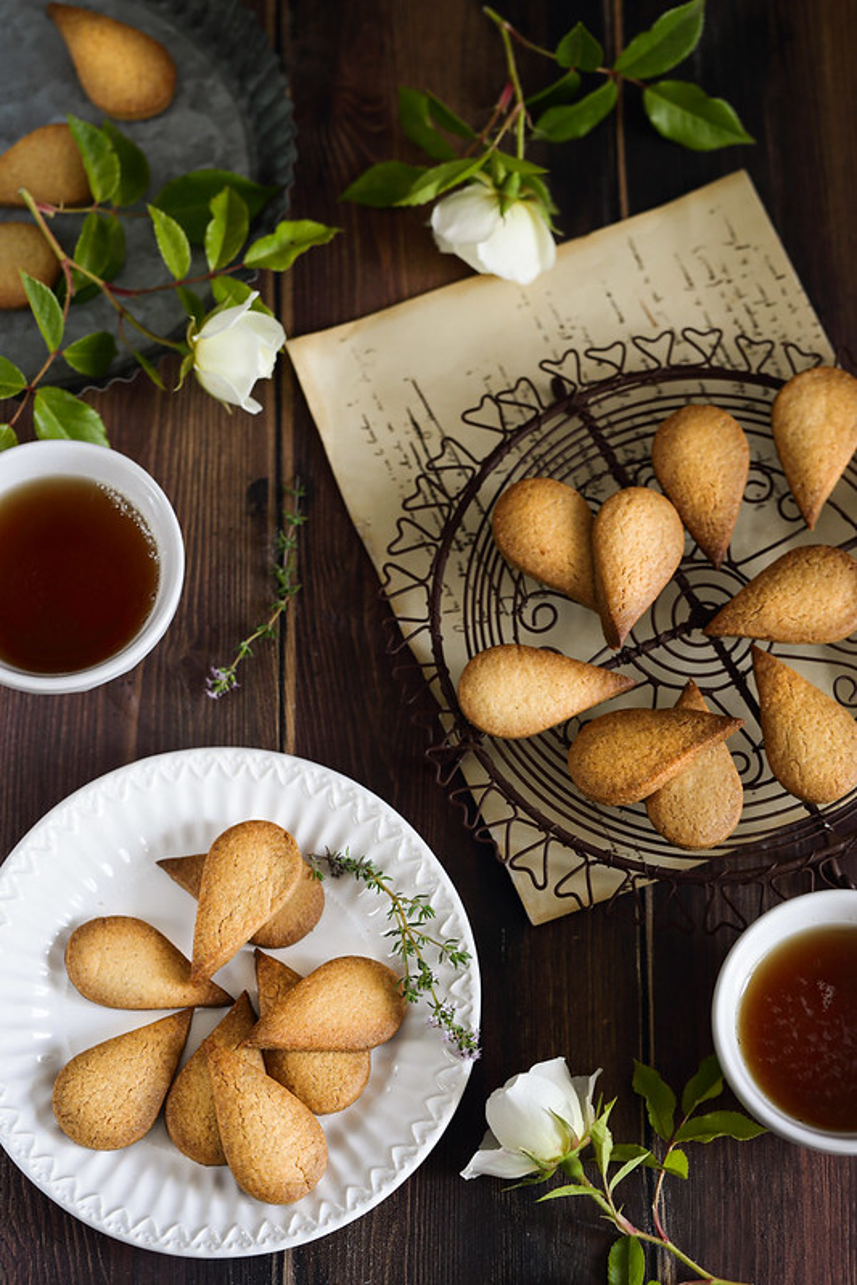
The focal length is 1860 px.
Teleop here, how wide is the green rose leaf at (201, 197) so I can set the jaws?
30 mm
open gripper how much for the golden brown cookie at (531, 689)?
34 mm
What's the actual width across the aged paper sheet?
230 mm
